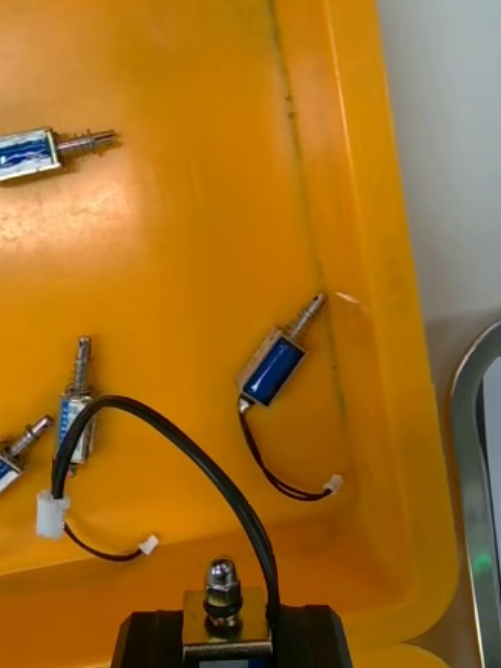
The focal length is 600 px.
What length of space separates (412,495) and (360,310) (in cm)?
6.5

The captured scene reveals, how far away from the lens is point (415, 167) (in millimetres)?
249

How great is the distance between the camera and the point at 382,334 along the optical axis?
0.193m

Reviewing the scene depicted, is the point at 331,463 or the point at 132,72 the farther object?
the point at 331,463

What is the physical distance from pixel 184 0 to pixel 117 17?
2.7 cm

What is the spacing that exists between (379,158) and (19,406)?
179 mm

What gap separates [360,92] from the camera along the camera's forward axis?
178mm

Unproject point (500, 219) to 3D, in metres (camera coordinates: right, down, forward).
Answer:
(0.105, -0.048, 0.255)

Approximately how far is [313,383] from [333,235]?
2.77 inches

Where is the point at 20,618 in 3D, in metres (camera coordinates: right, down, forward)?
(-0.096, 0.119, 0.245)

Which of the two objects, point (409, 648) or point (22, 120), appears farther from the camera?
point (22, 120)

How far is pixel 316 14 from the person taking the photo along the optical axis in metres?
0.183

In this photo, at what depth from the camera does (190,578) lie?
249 mm

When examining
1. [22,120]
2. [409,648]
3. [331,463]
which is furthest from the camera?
[331,463]

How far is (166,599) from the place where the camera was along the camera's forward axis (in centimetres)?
23.9

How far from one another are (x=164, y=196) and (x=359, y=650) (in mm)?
187

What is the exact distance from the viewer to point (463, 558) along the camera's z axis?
26.6cm

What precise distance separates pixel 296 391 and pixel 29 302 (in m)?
0.119

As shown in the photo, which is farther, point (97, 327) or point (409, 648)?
point (97, 327)

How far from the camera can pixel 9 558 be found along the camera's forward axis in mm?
271

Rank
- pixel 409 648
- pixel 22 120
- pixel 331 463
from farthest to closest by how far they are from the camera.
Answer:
pixel 331 463, pixel 22 120, pixel 409 648

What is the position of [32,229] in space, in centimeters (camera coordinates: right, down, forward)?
(-8.9, -4.3, 24.4)

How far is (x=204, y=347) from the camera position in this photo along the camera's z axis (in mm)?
257
